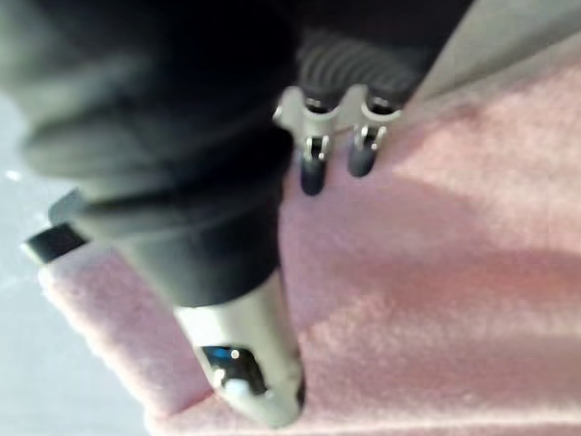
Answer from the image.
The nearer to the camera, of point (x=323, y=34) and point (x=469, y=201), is point (x=323, y=34).
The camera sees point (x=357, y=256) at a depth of 15.7 centimetres.
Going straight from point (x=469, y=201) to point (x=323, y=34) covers 12.3 centimetres.
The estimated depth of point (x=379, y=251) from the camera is 15.7 centimetres.
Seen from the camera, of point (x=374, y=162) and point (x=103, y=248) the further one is point (x=374, y=162).
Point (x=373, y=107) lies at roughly 12.7 centimetres from the camera.
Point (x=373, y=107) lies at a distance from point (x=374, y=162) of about 3.3 centimetres.
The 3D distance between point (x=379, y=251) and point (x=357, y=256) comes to 1.2 centimetres.
